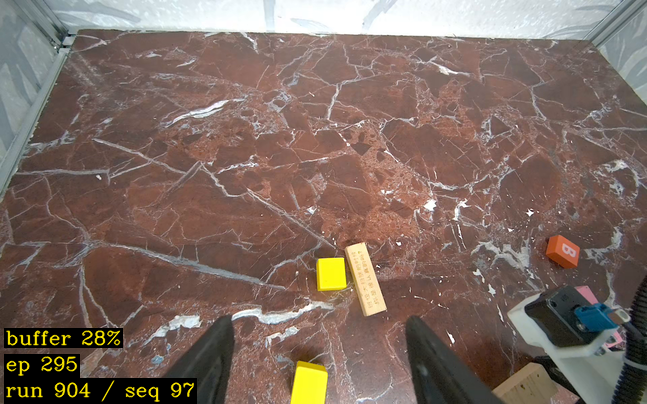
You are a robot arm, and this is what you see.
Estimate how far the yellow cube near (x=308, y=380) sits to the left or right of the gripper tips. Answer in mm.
Left: 12 mm.
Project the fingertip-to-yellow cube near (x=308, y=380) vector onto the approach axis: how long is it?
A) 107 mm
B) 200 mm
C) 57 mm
C) 57 mm
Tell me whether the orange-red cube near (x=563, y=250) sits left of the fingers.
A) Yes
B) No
B) No
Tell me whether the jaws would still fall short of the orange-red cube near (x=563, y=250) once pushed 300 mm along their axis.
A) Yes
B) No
B) No
